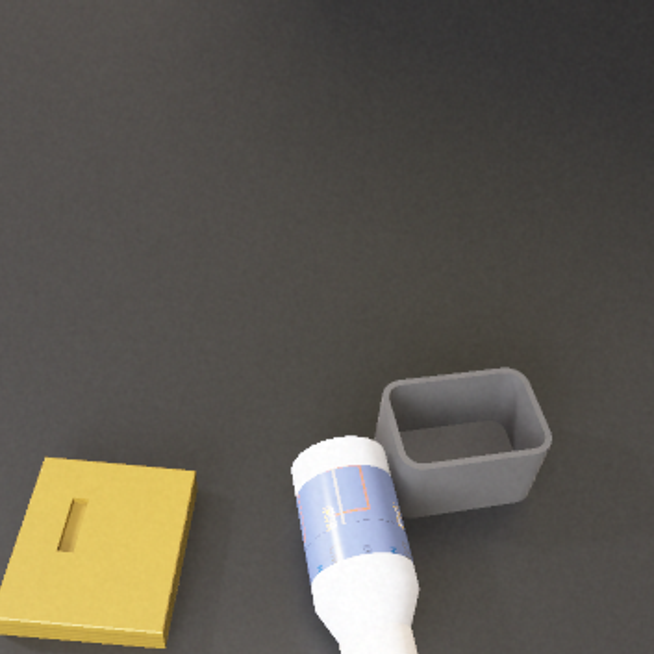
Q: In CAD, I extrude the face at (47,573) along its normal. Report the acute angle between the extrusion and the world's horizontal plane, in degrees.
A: 90
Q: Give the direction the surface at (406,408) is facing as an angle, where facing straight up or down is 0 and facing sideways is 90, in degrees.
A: 90
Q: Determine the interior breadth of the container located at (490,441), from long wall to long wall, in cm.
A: 4.4
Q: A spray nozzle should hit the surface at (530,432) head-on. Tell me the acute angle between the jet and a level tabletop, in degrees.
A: 0
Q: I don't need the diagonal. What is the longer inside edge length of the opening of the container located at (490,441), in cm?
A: 6.7
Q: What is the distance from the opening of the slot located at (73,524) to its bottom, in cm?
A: 0.4
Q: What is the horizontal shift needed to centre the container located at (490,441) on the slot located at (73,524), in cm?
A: 18.1
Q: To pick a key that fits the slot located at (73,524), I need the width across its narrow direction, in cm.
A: 0.7
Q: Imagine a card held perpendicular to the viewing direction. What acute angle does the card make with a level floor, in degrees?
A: 42
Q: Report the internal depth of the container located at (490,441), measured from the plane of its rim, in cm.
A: 4.0
